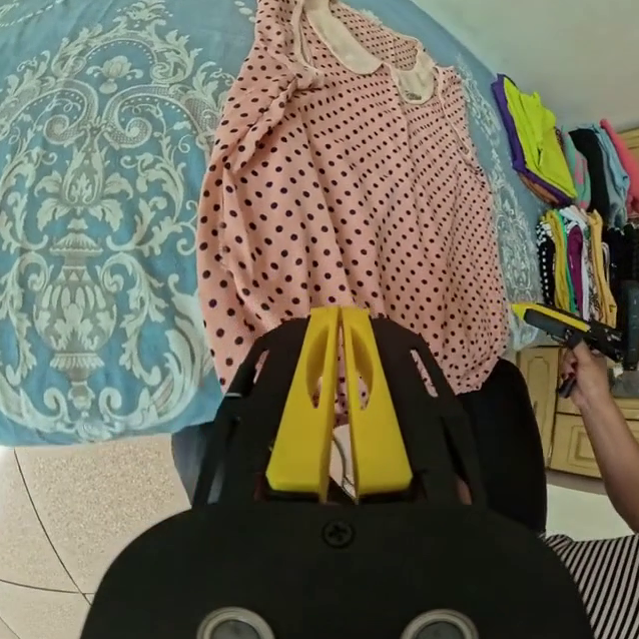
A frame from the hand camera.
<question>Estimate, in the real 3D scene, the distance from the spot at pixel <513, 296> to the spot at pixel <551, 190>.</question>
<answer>Around 55.7 cm.</answer>
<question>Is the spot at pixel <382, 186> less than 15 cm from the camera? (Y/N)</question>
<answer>N</answer>
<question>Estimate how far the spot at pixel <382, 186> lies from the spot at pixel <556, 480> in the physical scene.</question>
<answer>approx 201.0 cm</answer>
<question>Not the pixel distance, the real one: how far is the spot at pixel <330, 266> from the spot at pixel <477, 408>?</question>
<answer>~44.7 cm</answer>
